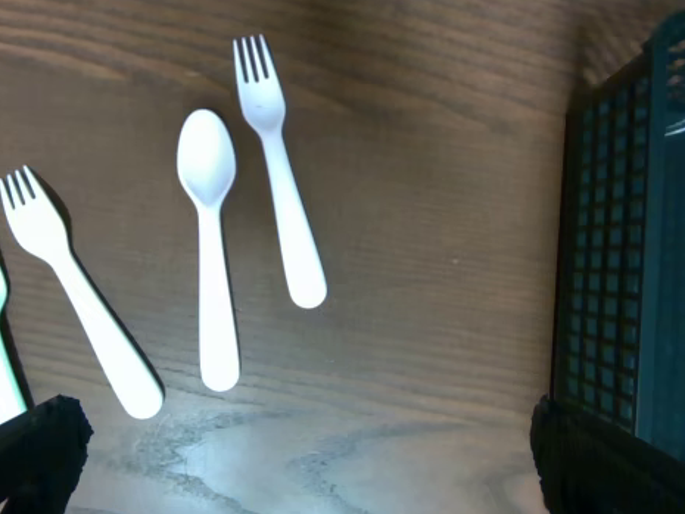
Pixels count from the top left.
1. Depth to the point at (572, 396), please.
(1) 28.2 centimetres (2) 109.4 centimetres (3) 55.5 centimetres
1
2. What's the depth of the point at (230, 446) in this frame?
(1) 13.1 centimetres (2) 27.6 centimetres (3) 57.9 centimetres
2
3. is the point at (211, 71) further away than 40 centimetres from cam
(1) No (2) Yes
1
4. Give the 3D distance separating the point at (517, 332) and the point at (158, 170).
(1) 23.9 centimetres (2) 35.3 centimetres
1
